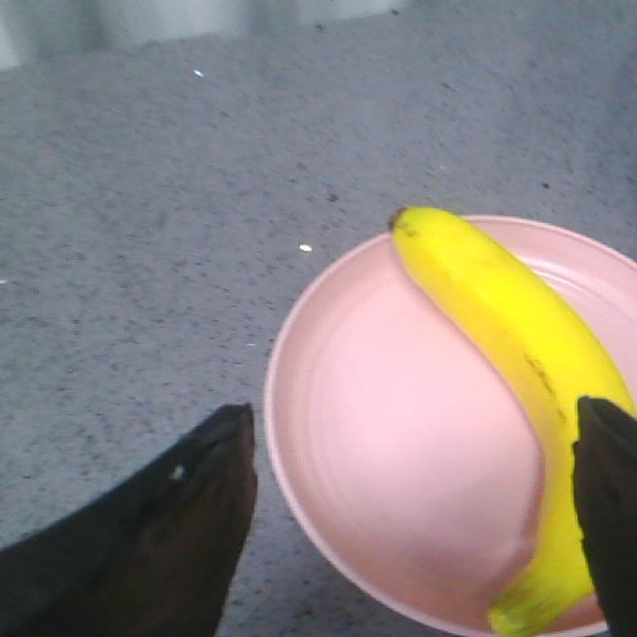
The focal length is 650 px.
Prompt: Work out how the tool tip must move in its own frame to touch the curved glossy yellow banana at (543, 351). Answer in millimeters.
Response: The fingertips will meet the curved glossy yellow banana at (543, 351) after a gripper-frame move of 54 mm to the right, 43 mm down and 140 mm forward.

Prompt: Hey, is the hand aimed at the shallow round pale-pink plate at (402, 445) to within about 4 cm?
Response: No

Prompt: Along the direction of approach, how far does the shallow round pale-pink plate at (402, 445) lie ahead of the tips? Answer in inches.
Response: 5.8 in or so.

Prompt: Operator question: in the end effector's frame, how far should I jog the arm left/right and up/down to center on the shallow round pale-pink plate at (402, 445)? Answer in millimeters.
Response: The gripper should go 2 mm to the left and 92 mm down.

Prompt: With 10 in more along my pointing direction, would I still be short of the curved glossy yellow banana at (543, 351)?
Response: No

